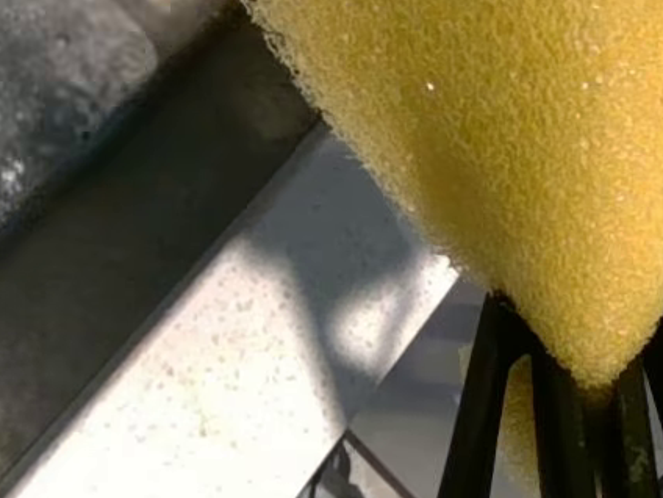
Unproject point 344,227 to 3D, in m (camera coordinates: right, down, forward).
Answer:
(0.008, -0.009, 0.450)

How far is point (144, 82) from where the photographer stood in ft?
2.033

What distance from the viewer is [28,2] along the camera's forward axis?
61.4 cm

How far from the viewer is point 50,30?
62.0 cm

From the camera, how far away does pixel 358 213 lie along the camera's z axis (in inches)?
17.84

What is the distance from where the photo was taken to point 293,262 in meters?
0.437

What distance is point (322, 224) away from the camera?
444mm

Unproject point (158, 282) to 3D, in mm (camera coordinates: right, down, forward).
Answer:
(-70, 15, 446)

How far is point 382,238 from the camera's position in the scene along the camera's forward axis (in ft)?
1.511

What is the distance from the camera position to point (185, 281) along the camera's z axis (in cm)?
41.8

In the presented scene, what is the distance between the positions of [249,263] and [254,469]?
86 millimetres
